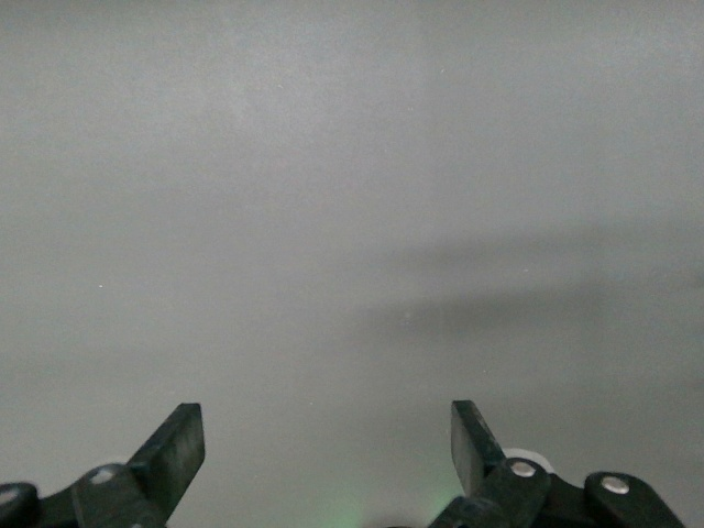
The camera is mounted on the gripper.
Which would the camera see as farther away: the spot at pixel (237, 392) or the spot at pixel (496, 74)?
the spot at pixel (237, 392)
How much more depth does the spot at pixel (494, 315) have than the spot at pixel (556, 61)? Give it in inches.
3 inches
Is the camera more than 30 inches away from the spot at pixel (637, 218)? True or false?
false
Does the spot at pixel (425, 208) lie beyond 48 inches of the camera? True or false?
false
Camera distance of the spot at pixel (664, 220)? Give it in inches.
20 inches
